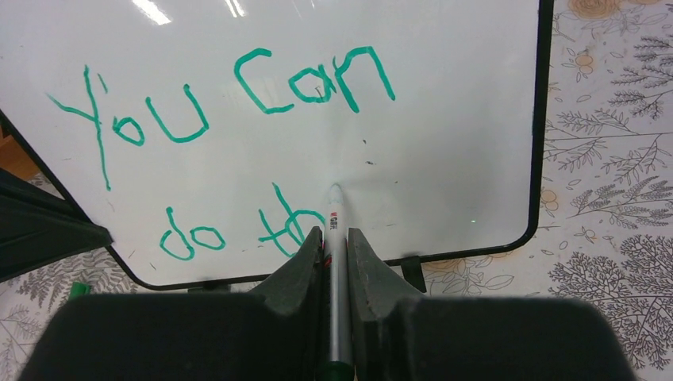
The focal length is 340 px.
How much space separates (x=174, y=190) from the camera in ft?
0.715

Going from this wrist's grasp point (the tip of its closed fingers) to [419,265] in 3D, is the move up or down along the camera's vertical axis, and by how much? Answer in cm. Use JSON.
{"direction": "down", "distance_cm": 2.9}

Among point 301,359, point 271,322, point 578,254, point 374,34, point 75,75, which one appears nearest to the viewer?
point 271,322

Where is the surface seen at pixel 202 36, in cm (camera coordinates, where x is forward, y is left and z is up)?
(16.3, 6.6, 7.6)

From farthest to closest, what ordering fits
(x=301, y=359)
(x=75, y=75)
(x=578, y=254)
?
(x=578, y=254), (x=75, y=75), (x=301, y=359)

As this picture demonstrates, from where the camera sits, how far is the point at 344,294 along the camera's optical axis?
103 millimetres

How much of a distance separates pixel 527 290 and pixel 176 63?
25.8 cm

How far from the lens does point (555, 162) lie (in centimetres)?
26.3

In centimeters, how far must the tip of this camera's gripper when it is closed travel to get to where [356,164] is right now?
5.9

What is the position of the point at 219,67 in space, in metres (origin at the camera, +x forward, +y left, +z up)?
(0.171, 0.060, 0.063)

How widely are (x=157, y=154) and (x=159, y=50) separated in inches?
2.43

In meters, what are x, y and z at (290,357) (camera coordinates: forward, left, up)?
(0.054, 0.008, -0.026)

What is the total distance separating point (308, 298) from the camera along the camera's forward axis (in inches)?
3.01

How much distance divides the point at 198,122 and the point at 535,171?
0.188 metres

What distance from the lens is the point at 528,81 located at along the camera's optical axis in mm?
161

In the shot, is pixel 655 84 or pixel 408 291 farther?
pixel 655 84

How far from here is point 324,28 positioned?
15.6 centimetres

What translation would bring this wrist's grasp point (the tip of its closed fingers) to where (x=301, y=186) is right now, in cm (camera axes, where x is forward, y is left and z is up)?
(5.8, 2.2, 2.3)

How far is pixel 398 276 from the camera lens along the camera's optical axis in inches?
3.59

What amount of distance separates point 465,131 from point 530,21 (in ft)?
0.182

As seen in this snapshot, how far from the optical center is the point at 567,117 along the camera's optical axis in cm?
27.3

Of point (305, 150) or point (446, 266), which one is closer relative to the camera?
point (305, 150)

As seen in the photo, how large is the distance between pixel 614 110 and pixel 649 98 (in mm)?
27

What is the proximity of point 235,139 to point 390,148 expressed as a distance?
3.43 inches

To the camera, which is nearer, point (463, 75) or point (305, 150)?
point (463, 75)

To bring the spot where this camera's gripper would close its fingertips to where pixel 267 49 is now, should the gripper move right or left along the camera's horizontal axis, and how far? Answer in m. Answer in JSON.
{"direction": "left", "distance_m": 0.034}

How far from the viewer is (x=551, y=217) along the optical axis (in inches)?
9.82
